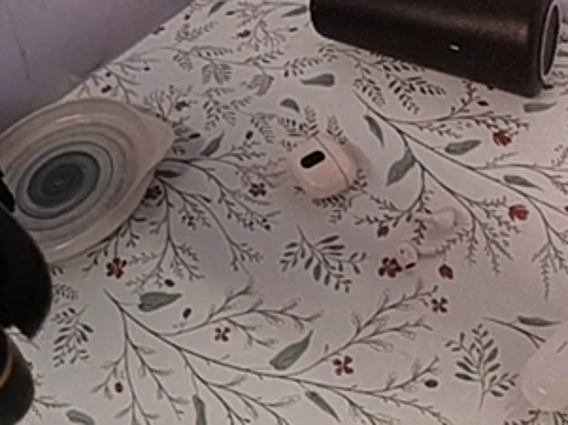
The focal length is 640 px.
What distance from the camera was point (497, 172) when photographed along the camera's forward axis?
1.568 feet

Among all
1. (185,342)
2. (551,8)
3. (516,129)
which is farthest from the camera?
(516,129)

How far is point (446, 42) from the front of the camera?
1.641ft

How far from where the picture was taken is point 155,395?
1.350 feet

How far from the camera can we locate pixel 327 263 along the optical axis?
45.6 centimetres

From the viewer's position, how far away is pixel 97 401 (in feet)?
1.36

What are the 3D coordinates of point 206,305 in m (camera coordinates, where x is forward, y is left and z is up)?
(0.450, 0.054, -0.065)

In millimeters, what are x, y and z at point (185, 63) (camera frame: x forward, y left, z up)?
(633, 97, 151)

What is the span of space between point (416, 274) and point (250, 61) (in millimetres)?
286

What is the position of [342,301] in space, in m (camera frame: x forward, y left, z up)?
(0.434, -0.040, -0.059)

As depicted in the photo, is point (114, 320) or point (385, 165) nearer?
point (114, 320)

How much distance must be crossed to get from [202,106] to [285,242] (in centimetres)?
18.1

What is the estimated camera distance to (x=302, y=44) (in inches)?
24.37

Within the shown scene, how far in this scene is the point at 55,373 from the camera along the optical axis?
1.419 ft

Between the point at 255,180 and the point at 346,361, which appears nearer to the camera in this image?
the point at 346,361

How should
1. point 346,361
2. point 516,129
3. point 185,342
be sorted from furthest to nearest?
point 516,129
point 185,342
point 346,361

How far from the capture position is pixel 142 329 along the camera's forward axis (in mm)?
446

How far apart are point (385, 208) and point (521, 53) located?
0.16 meters

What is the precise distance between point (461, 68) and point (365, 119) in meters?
0.09

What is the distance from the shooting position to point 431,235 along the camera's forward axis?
0.45 meters

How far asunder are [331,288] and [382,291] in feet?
0.12

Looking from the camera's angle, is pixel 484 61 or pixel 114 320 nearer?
pixel 114 320

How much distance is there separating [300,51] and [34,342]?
0.36 meters
